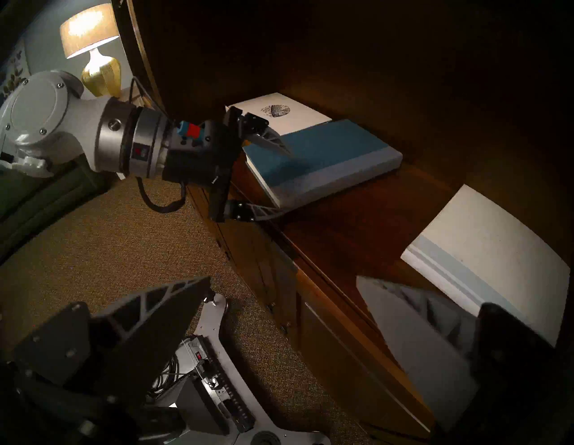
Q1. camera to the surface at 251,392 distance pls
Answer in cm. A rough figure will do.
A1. approx. 77 centimeters

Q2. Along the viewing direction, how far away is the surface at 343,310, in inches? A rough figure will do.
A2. approx. 9 inches

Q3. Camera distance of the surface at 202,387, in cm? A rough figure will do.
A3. approx. 69 centimeters

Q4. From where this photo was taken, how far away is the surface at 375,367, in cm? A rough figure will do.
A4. approx. 22 centimeters

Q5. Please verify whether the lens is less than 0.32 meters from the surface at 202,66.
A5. no

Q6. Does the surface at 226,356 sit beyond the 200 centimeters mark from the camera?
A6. no

